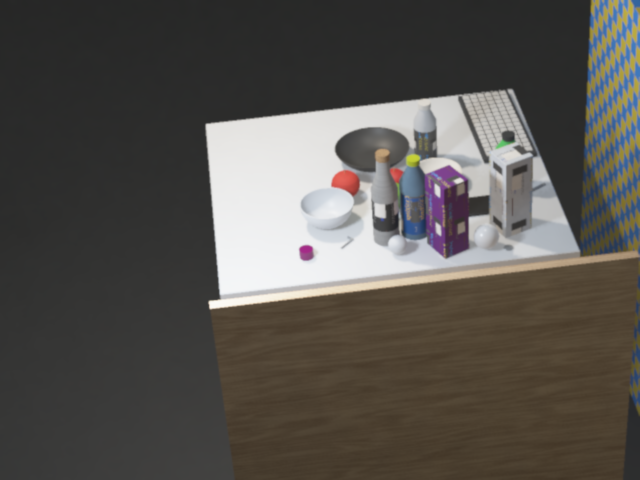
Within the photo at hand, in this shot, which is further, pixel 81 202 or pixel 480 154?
pixel 81 202

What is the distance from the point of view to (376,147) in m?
3.641

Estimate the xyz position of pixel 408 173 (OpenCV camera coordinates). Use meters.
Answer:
(0.194, -0.146, 3.252)

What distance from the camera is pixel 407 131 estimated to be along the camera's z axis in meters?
3.701

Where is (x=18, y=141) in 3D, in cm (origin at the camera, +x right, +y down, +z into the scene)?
(-100.9, -33.0, 497.0)

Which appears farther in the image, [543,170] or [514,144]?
[543,170]

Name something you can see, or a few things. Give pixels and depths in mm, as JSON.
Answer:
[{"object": "bowl", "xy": [326, 207], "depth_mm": 3442}, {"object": "box", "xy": [511, 189], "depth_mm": 3247}]

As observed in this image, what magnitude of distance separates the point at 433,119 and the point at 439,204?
1.212 ft

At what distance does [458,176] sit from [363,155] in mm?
472

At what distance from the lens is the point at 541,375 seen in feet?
9.700

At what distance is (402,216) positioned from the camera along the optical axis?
331.7 cm

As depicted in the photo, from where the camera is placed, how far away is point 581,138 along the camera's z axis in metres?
4.753

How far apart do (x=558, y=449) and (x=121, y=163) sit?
2184 millimetres

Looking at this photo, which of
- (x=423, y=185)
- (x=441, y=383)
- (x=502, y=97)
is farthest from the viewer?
(x=502, y=97)

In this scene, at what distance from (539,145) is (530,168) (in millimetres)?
1522

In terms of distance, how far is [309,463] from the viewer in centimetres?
303.2

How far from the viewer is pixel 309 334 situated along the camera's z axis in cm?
283.0

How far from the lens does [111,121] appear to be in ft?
16.510
